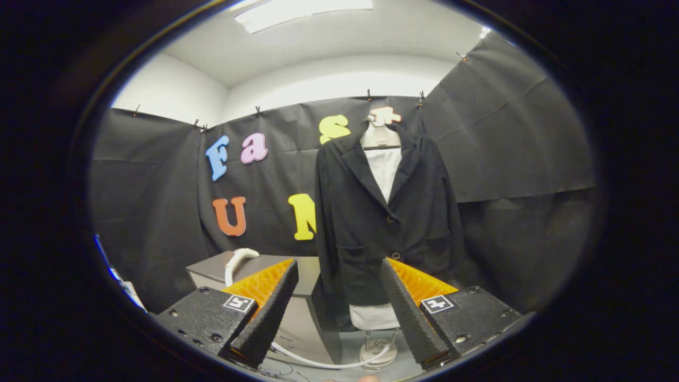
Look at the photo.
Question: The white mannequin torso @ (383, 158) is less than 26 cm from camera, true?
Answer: No.

